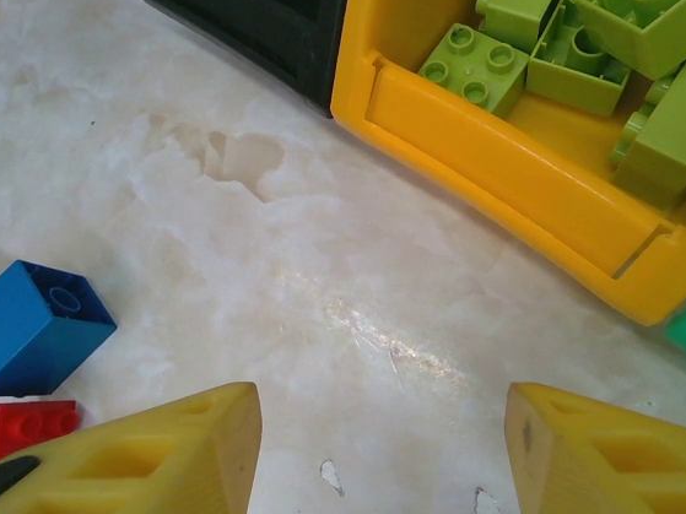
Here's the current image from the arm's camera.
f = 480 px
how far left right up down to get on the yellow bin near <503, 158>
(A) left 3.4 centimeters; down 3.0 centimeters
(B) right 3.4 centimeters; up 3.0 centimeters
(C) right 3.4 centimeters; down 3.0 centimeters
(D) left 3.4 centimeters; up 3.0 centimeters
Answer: (B) right 3.4 centimeters; up 3.0 centimeters
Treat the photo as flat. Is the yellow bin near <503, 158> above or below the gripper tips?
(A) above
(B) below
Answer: (A) above
